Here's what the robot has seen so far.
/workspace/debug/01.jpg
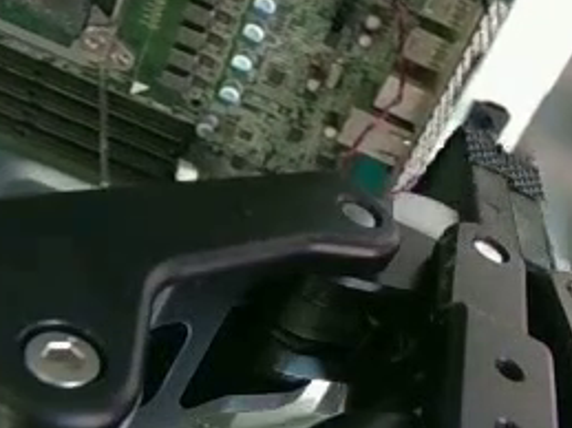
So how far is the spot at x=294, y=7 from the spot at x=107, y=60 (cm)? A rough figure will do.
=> 8
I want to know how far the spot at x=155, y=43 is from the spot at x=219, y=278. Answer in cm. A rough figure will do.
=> 28
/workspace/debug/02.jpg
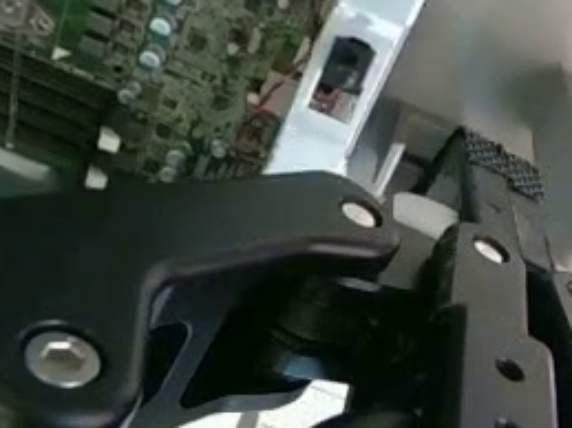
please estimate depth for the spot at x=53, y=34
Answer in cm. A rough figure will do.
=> 37
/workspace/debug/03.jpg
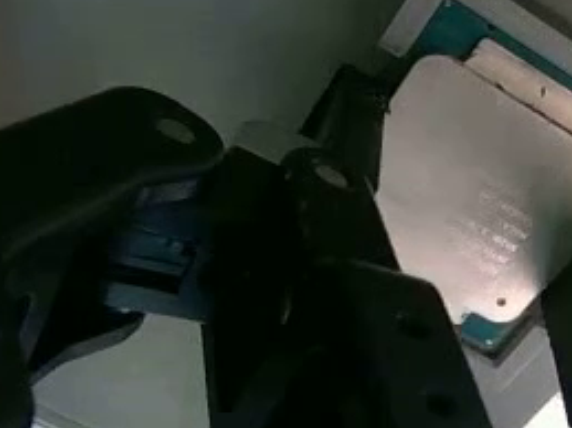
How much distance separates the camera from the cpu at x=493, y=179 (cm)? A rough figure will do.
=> 14
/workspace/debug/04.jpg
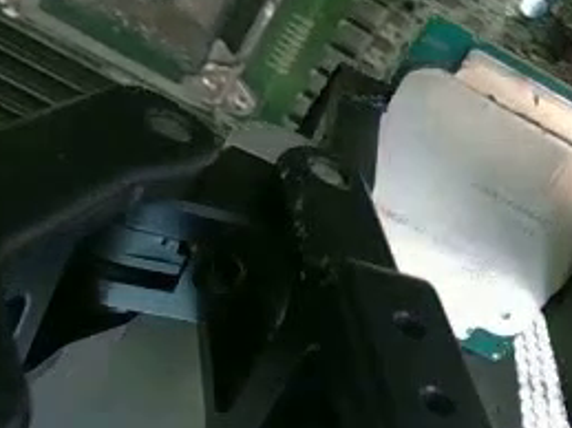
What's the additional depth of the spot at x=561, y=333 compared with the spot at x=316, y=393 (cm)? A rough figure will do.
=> 6
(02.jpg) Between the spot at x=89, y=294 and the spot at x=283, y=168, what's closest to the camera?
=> spot at x=89, y=294
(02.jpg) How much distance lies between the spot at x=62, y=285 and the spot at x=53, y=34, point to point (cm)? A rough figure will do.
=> 31
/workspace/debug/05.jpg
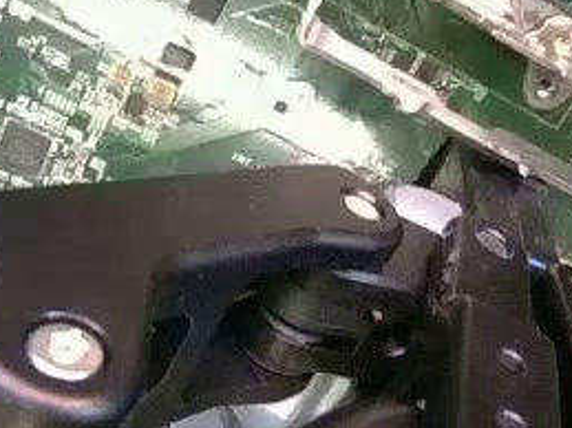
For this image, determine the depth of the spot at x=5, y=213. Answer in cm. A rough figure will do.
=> 9
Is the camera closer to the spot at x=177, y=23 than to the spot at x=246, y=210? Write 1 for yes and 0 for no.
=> 0
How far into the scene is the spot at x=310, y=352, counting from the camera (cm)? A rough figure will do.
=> 11
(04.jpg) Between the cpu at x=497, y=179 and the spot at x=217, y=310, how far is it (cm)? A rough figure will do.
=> 6
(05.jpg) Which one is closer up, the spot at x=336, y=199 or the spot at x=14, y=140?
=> spot at x=336, y=199
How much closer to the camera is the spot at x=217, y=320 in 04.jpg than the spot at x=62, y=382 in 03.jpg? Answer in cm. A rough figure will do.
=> 9
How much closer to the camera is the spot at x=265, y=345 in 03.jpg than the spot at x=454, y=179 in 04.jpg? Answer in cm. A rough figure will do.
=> 4
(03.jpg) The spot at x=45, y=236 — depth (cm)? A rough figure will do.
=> 9
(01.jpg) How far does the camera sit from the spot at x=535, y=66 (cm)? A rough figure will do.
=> 19
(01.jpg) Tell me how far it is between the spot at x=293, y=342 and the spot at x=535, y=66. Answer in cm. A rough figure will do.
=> 10
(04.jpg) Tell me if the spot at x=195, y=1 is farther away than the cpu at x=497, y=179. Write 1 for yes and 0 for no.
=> 1
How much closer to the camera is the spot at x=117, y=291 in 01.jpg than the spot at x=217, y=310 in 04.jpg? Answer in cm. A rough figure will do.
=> 3
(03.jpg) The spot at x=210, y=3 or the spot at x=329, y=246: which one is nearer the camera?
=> spot at x=329, y=246
